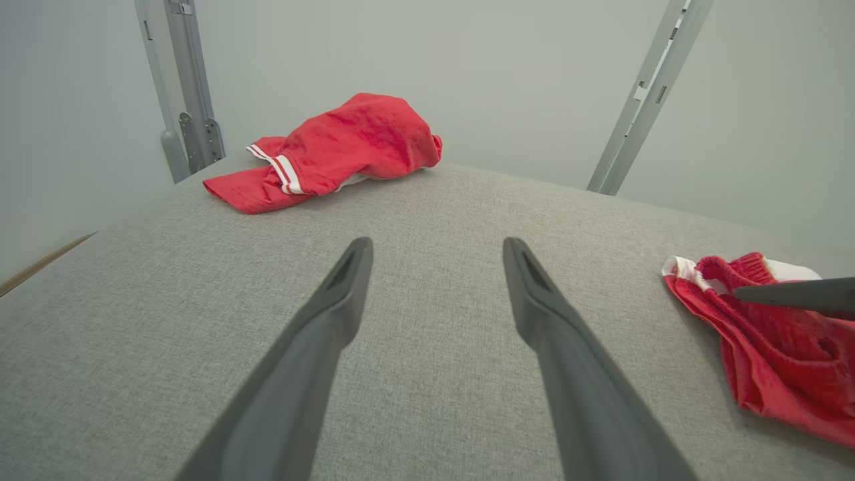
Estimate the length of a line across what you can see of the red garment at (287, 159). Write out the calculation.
Actual size ≈ 24.1 cm
Edges: (203, 182), (425, 123)
Size in the image = sqrt((425 - 203)^2 + (182 - 123)^2) = 230 px
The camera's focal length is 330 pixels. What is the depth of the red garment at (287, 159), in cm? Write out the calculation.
Distance from the camera = focal length * actual size / size in the image = 330 * 24.1 / 230 = 34.6 cm
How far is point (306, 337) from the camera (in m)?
0.071
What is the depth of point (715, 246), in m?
0.379
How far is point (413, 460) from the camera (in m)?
0.168
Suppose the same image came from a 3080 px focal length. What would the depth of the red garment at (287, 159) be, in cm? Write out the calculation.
Distance from the camera = focal length * actual size / size in the image = 3080 * 24.1 / 230 = 322.7 cm
